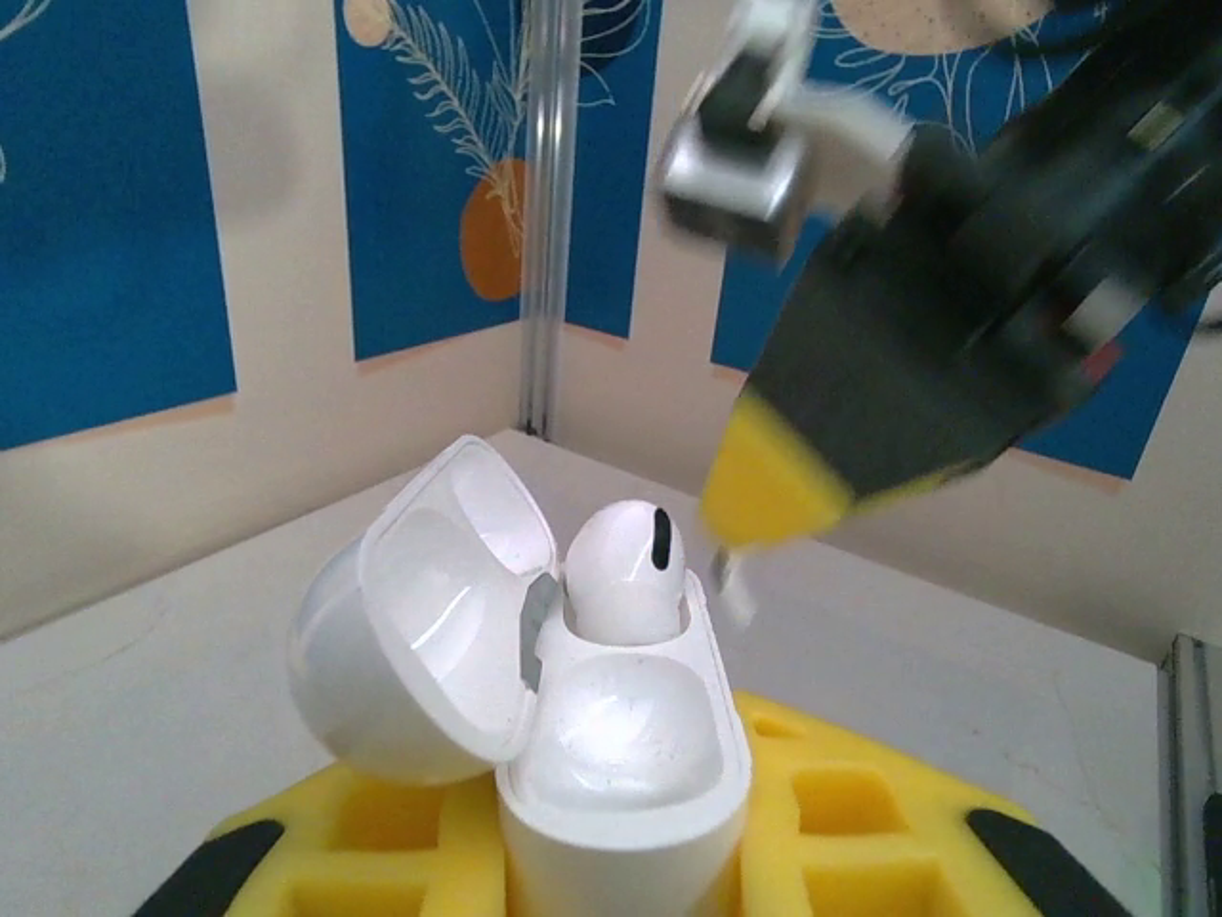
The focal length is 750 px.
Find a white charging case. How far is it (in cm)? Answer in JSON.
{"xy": [621, 763], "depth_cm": 5.8}
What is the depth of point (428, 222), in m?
0.766
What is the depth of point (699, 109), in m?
0.199
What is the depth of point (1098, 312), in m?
0.150
